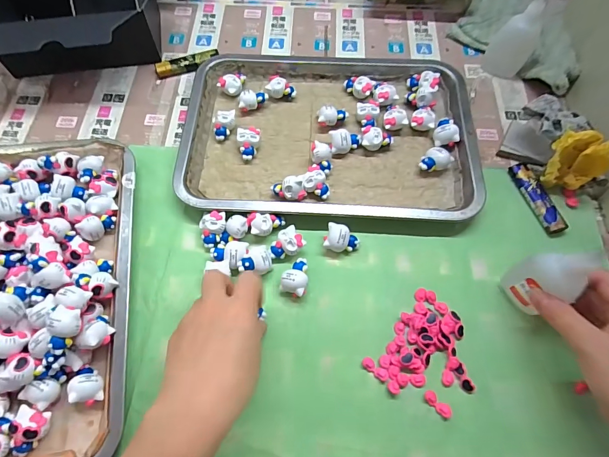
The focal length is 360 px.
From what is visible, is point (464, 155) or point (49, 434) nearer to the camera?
point (49, 434)

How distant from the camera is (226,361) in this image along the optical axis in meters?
0.22

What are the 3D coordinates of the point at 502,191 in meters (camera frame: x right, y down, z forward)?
(0.207, -0.038, 0.389)

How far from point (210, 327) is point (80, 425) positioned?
0.508ft

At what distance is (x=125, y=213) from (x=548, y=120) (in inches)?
16.52

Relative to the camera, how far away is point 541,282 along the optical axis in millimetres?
299

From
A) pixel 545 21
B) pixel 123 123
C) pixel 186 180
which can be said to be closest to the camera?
pixel 186 180

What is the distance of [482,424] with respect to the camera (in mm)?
290

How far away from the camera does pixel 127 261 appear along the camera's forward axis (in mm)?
322

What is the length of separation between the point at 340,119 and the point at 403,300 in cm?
20.9

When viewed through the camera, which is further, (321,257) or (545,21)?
(545,21)

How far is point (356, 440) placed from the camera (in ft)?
0.93

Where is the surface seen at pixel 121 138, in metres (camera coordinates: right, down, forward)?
(-0.208, -0.101, 0.400)

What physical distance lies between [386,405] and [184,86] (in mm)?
410

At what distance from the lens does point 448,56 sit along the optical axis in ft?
1.58

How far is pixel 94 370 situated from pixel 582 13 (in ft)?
2.06

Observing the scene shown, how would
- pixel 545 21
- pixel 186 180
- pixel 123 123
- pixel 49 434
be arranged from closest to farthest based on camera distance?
pixel 49 434 → pixel 186 180 → pixel 123 123 → pixel 545 21

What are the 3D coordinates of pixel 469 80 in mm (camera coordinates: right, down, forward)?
(204, -183, 462)

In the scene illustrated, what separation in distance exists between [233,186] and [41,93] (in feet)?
0.91

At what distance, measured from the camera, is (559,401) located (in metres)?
0.30

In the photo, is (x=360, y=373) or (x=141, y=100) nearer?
(x=360, y=373)

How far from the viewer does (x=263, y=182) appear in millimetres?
382

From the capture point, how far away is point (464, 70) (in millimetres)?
468
